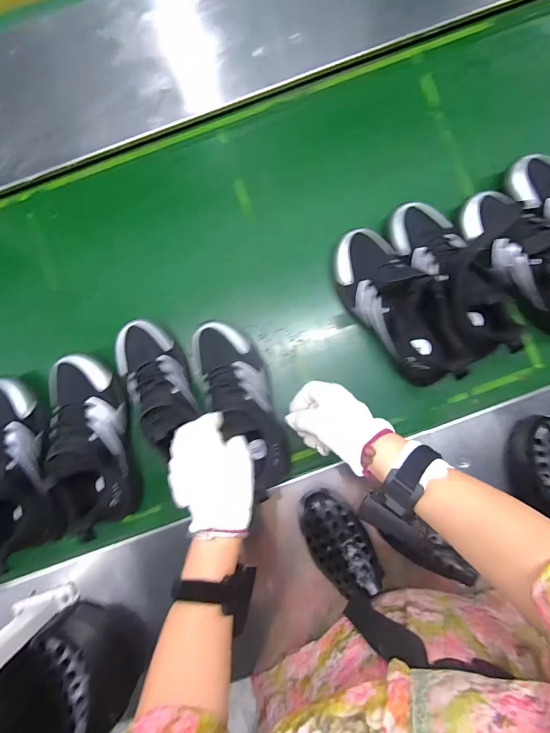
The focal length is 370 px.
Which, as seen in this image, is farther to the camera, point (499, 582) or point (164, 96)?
point (164, 96)

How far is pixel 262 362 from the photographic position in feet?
1.905

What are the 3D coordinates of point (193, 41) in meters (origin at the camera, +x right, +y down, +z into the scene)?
(-0.134, -0.530, 0.608)

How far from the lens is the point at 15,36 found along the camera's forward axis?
60.1cm

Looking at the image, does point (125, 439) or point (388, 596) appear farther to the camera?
point (125, 439)

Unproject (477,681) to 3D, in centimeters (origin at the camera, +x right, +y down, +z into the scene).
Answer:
(13.3, 20.7, 24.4)

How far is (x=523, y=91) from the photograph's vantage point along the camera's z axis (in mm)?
604

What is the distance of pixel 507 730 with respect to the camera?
0.206m

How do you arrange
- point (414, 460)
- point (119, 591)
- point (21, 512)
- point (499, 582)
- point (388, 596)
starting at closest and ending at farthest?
point (499, 582) < point (414, 460) < point (388, 596) < point (21, 512) < point (119, 591)

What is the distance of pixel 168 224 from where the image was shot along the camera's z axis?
25.40 inches

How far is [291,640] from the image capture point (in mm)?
547

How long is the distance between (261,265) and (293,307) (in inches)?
4.07

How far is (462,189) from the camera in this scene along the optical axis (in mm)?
581

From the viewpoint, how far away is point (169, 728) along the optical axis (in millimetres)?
293

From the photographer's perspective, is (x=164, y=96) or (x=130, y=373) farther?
(x=164, y=96)

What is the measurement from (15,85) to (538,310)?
88.8 cm

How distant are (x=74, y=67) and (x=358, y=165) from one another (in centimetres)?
49.2

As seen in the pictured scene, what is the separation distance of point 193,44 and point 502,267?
23.77 inches

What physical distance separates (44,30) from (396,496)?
0.866 m

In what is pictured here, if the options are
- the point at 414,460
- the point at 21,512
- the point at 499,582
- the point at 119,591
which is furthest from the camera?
the point at 119,591

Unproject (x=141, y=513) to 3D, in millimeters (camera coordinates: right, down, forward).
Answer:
(-199, 219, 553)

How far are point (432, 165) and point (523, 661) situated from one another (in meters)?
0.646

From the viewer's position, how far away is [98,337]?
0.613 m
